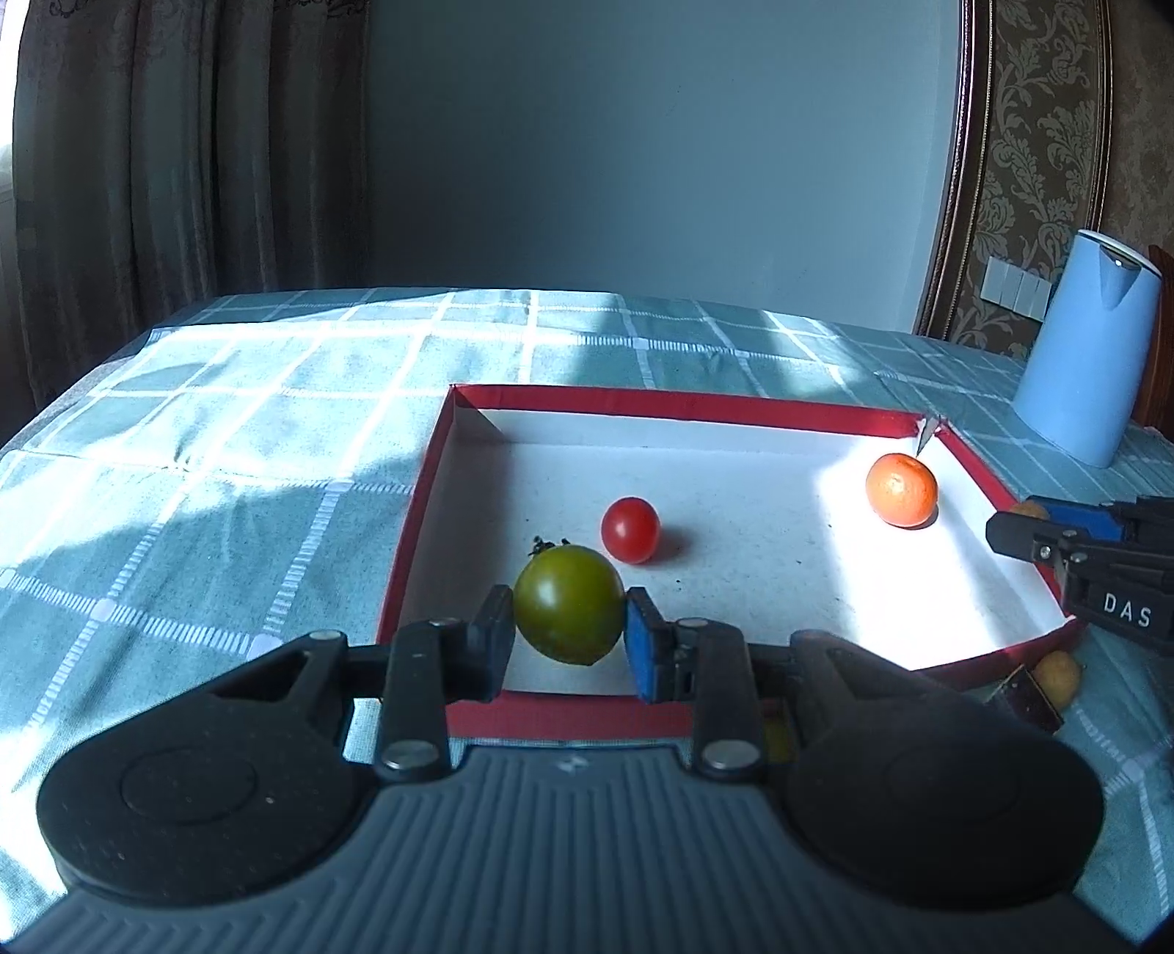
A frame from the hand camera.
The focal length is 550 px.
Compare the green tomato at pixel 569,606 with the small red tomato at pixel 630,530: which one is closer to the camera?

the green tomato

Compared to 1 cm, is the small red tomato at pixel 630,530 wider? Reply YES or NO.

YES

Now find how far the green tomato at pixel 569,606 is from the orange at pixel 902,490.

22 cm

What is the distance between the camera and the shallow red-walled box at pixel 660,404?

31 cm

